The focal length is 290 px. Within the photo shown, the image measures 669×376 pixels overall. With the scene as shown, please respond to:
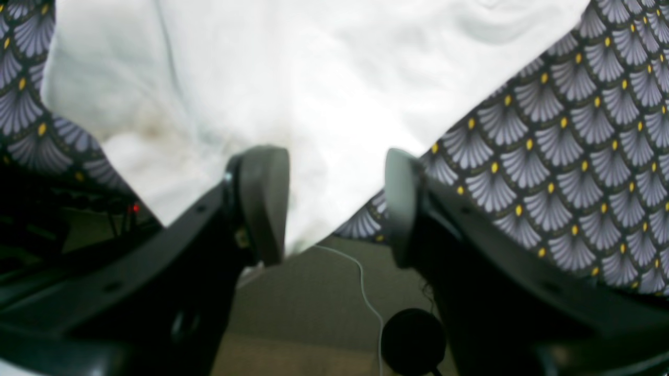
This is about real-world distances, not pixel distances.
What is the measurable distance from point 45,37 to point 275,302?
86.3cm

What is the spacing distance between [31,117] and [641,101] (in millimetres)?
341

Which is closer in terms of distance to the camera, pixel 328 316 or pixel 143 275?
pixel 143 275

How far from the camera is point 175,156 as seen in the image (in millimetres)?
135

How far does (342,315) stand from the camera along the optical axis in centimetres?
91.7

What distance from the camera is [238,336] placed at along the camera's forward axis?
0.875 metres

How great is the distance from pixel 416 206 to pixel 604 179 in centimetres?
17.1

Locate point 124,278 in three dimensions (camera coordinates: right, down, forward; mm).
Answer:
(-42, 18, 56)

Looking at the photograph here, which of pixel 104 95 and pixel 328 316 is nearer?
pixel 104 95

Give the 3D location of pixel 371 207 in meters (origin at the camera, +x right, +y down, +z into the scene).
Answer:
(0.020, 0.010, 0.159)

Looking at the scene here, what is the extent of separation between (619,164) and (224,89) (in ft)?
0.782

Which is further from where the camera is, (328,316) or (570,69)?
(328,316)

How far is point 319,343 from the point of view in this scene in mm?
913

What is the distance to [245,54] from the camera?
0.459ft

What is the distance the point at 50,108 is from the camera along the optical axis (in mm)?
130

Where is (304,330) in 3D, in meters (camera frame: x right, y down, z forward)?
(-0.097, 0.450, 0.904)

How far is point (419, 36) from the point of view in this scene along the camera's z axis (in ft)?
0.506

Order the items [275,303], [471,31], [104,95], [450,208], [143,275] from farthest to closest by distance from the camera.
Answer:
[275,303] → [471,31] → [104,95] → [450,208] → [143,275]

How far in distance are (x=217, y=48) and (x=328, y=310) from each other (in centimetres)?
89.7

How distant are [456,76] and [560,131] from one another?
0.253ft

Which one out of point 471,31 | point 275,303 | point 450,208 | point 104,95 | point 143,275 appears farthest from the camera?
point 275,303

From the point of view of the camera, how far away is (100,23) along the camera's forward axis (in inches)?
5.14

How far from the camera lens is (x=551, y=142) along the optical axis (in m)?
0.172
